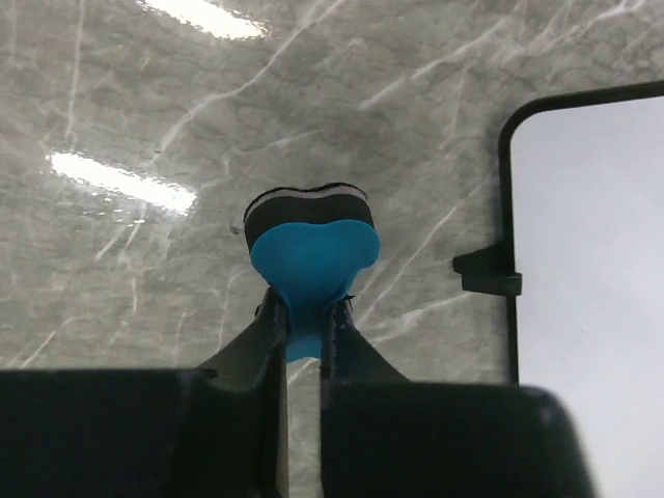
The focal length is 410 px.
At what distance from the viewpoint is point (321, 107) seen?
0.192 meters

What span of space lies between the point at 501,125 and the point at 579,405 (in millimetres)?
177

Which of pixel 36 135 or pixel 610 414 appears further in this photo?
pixel 610 414

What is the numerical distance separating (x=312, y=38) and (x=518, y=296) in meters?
0.174

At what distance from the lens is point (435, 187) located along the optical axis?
0.221m

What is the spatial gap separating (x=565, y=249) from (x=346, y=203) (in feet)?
0.469

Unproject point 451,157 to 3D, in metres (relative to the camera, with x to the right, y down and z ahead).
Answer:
(0.064, -0.050, 0.215)

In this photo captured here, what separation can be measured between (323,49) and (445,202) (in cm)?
10.3

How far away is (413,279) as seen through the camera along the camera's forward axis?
0.242m

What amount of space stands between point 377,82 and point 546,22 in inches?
3.50

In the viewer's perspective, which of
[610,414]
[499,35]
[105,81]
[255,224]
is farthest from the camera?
[610,414]

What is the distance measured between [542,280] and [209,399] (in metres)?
0.219

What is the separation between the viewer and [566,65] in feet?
0.678

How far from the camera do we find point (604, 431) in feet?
0.817

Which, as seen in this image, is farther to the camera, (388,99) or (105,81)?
(388,99)

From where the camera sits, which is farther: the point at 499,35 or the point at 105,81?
the point at 499,35

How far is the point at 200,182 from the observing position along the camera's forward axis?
0.196m

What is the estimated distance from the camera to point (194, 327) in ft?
0.745

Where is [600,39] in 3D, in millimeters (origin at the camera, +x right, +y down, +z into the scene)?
(137, -108, 205)

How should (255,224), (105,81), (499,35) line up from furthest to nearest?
(499,35) > (105,81) > (255,224)

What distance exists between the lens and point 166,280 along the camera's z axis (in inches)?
8.39

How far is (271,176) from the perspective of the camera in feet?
0.660

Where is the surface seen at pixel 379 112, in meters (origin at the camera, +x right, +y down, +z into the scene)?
(0.024, -0.068, 0.199)
